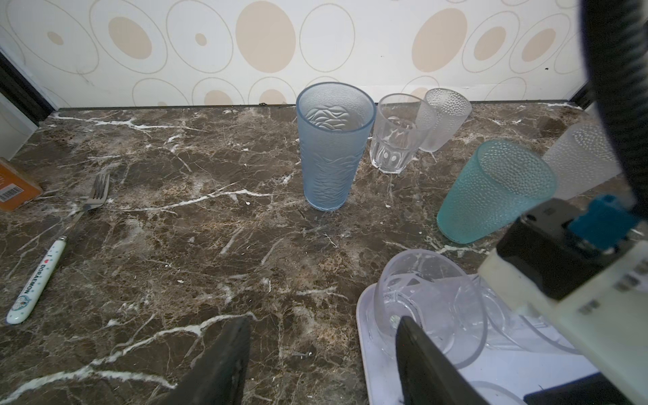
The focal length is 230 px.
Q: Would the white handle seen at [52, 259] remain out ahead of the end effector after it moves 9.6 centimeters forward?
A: Yes
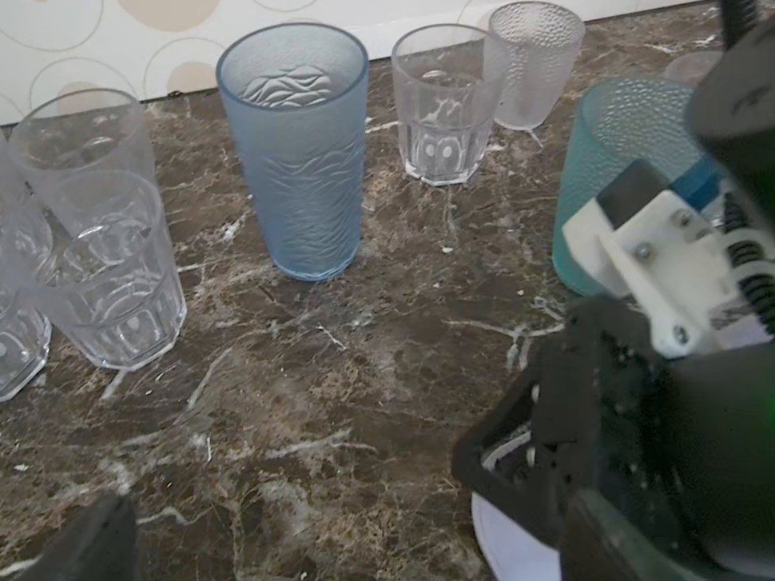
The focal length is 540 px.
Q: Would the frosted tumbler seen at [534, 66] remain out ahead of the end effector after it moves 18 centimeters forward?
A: Yes
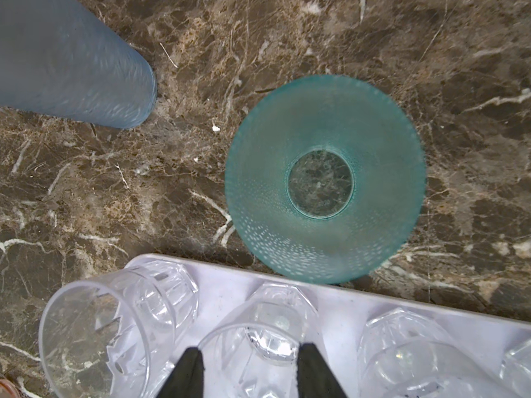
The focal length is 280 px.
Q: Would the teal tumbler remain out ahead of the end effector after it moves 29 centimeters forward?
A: No
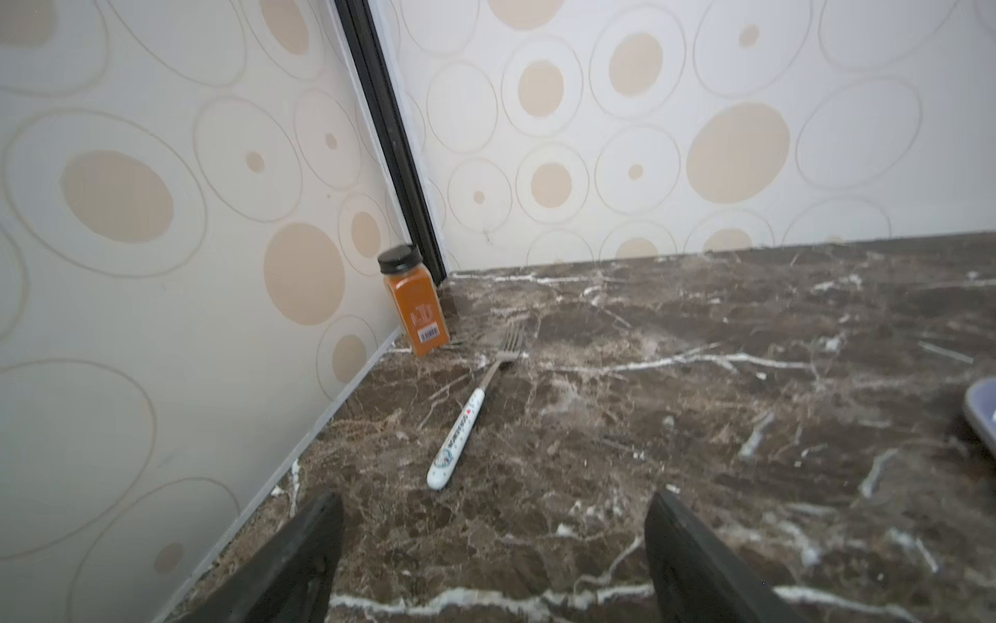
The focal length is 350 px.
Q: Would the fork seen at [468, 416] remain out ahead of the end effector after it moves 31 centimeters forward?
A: No
